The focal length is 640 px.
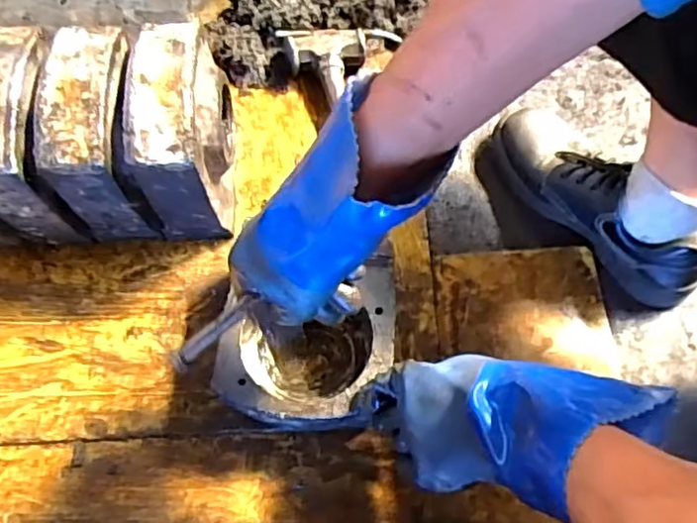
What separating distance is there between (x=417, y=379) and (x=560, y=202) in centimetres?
29.9

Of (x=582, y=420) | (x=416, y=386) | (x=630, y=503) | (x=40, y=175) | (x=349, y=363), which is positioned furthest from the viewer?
(x=349, y=363)

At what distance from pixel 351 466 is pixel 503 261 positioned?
10.87 inches

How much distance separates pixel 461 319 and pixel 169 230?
13.11 inches

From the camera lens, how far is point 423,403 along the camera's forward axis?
48.8cm

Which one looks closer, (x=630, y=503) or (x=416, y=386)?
(x=630, y=503)

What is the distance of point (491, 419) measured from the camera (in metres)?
0.448

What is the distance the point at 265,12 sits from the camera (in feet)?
2.643

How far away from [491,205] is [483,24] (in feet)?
1.513

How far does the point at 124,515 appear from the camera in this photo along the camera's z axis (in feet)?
1.999

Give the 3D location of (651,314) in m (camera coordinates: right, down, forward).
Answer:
(0.328, 0.057, 0.688)

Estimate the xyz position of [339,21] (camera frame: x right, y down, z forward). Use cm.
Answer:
(-1.2, -30.9, 81.9)

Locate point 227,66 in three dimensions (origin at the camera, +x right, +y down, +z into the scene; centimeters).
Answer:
(-15.2, -24.3, 79.5)

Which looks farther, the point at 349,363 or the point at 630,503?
the point at 349,363

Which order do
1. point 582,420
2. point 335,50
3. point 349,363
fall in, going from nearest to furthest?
point 582,420 < point 349,363 < point 335,50

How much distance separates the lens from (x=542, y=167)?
70.6 cm

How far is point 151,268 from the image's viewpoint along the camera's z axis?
70.9 cm

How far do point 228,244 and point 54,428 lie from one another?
0.259 m

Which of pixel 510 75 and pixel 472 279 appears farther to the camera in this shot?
pixel 472 279

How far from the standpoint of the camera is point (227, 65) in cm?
79.5

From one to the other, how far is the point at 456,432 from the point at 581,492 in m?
0.138

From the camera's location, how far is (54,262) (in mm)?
713

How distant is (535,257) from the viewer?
710 millimetres
